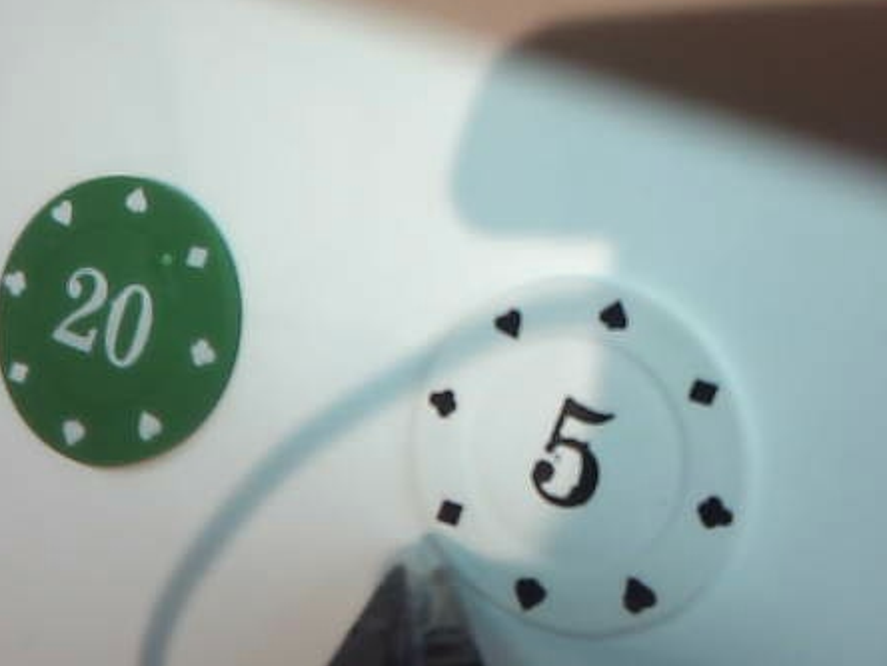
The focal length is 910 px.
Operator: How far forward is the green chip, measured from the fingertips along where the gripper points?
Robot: It's 3.5 centimetres.
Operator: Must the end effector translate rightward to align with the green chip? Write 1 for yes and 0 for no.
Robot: 0
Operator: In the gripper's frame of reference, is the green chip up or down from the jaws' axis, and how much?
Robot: Just 0.7 centimetres up.
